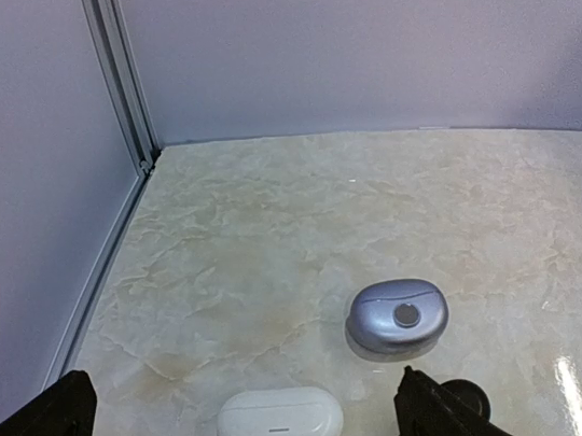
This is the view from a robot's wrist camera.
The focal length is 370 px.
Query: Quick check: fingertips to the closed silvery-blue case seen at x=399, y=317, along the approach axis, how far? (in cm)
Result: 8.9
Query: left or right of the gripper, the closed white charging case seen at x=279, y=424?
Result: right
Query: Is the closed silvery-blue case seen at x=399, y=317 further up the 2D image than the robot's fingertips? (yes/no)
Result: yes
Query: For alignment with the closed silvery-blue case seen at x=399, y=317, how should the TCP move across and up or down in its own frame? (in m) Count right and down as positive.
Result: (0.090, 0.052)
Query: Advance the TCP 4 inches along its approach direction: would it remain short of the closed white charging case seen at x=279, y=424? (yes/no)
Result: no
